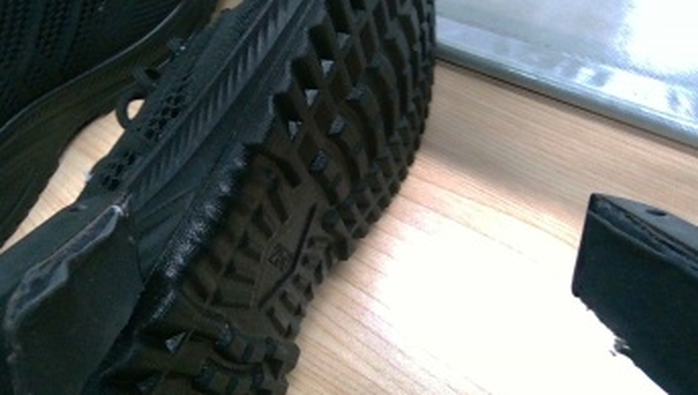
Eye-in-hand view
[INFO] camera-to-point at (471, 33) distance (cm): 23.9
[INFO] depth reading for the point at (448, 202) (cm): 19.3
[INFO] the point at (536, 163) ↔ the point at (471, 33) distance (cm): 8.6
